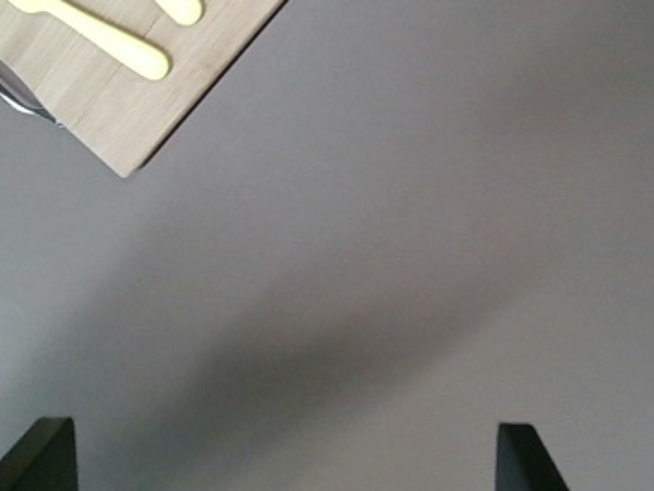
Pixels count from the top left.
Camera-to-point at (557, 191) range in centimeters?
48.6
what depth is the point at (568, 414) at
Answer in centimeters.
55.7
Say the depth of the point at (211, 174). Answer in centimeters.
53.1
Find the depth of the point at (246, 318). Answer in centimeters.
57.7
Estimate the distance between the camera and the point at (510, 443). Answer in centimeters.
14.0
